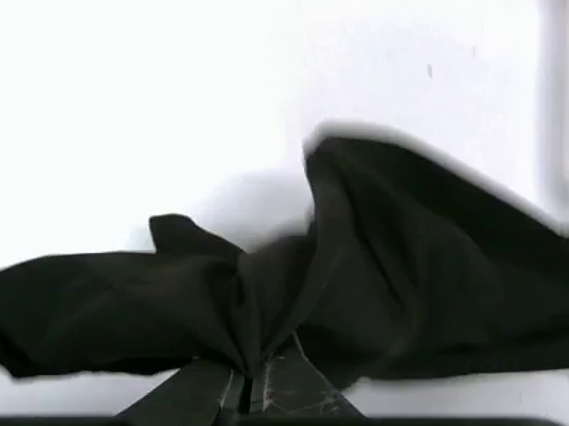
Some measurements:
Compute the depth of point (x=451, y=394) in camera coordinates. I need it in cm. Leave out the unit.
63.5

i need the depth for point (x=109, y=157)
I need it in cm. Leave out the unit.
51.3

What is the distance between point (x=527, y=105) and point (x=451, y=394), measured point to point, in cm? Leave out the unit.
37.0

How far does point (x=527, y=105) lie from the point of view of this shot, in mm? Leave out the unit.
723

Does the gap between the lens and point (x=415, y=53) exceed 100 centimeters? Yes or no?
No.

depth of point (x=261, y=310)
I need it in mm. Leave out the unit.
138

